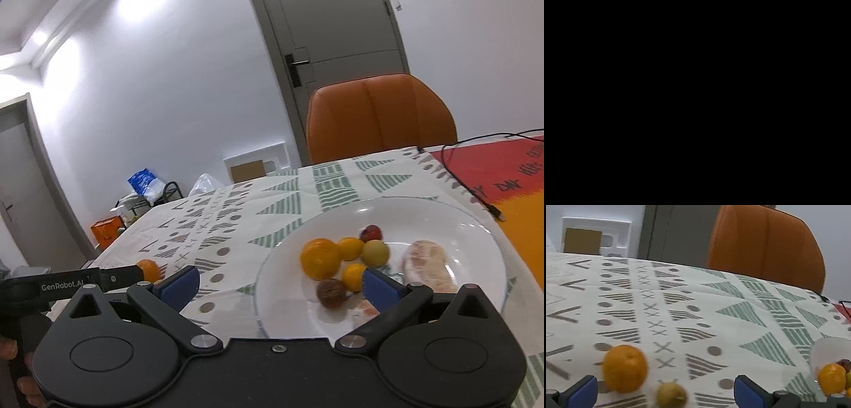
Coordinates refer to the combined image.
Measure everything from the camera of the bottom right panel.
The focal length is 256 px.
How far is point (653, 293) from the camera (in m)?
0.38
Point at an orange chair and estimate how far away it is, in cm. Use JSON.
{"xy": [767, 244], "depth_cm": 77.3}
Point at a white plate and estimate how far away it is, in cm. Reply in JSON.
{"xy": [838, 348], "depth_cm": 29.2}
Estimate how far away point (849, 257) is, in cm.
93.3
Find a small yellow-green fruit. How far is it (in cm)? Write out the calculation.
Pixel: (671, 395)
Edges: (655, 397), (687, 397)
Span in the image = 687 - 655 = 32 px
Physical span ~ 2.6 cm
Distance from the camera = focal length * physical span / span in the image = 256 * 2.6 / 32 = 20.8 cm
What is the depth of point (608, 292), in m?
0.36
